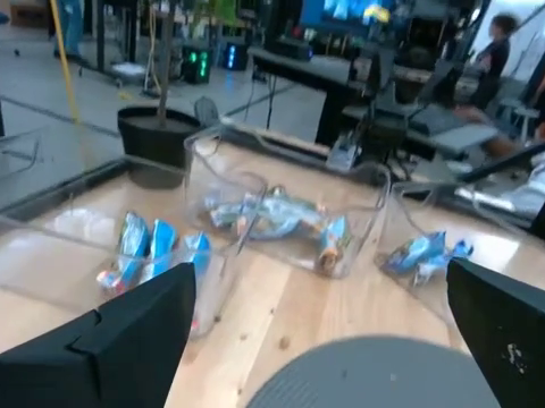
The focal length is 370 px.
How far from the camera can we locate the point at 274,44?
1.317 m

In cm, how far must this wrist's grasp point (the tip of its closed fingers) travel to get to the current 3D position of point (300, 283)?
33.3

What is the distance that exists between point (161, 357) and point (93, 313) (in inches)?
0.76

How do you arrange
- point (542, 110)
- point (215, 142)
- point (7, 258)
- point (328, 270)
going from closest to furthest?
1. point (7, 258)
2. point (328, 270)
3. point (215, 142)
4. point (542, 110)

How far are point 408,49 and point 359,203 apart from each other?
0.276m

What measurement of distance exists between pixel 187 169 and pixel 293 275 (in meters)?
0.222

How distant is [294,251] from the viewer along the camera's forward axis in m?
0.491

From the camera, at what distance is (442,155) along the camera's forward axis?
3.233ft

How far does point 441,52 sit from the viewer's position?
49.2cm

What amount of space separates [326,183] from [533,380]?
0.668m

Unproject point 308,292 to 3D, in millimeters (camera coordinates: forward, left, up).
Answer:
(420, -41, -102)

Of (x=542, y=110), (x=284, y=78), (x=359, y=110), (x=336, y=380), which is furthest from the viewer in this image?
(x=542, y=110)

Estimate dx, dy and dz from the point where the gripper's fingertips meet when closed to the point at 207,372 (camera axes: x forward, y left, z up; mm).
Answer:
(195, 68, -120)

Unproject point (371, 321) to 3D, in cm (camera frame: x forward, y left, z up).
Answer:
(39.7, -10.9, -12.9)

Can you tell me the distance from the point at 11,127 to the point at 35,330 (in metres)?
3.146

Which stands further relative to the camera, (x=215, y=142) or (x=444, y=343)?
(x=215, y=142)

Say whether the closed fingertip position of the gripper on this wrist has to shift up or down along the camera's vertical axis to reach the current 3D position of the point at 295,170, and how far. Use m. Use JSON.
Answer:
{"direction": "up", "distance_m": 0.090}

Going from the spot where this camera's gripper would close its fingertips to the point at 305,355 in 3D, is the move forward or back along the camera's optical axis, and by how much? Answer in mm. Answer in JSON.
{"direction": "forward", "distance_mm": 229}

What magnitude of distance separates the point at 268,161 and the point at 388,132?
25.0 cm

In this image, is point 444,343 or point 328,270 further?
point 328,270

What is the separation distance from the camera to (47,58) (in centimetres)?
464.9

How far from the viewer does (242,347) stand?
1.093ft

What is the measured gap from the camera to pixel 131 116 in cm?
57.5

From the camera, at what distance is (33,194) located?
43.3cm

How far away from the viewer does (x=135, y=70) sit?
15.823ft

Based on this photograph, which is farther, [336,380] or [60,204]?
[60,204]

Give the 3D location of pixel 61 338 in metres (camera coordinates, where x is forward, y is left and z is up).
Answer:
(0.064, 0.036, -0.023)
